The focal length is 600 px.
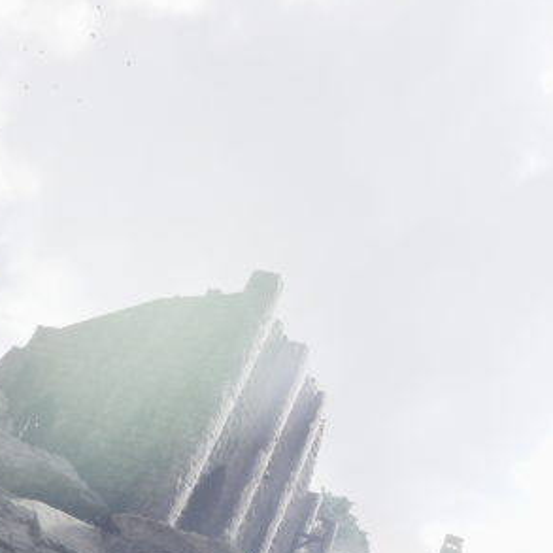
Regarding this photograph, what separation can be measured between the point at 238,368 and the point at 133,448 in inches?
202

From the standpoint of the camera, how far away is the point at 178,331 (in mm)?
27241

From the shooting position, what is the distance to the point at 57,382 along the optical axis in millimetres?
27057

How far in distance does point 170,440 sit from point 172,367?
3.81 m

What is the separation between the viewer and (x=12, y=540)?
1455cm

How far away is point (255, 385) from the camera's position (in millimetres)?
27197

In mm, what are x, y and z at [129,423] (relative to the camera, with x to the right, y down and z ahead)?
(-5791, 6087, 24453)

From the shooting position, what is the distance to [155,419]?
954 inches

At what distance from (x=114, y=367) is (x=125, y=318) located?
8.74 ft

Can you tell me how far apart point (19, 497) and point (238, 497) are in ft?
35.3

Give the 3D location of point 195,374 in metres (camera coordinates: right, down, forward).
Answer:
(-3.26, 4.28, 25.32)

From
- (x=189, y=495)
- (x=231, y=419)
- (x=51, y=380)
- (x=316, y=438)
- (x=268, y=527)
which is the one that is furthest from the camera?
(x=316, y=438)

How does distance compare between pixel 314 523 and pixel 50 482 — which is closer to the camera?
pixel 50 482

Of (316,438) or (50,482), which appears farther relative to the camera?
(316,438)

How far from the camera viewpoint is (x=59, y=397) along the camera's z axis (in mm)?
26457

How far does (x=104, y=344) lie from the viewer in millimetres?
27866

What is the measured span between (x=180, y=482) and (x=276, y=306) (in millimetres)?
9024

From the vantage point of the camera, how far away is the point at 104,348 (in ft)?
90.9

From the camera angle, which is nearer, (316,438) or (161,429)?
(161,429)

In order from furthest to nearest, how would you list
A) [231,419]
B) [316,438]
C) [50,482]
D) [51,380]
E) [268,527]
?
1. [316,438]
2. [268,527]
3. [51,380]
4. [231,419]
5. [50,482]

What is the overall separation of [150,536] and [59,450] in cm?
876

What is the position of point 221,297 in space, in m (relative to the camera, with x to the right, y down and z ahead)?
(-2.31, 1.23, 27.89)

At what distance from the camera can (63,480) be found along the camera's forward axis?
19136 mm
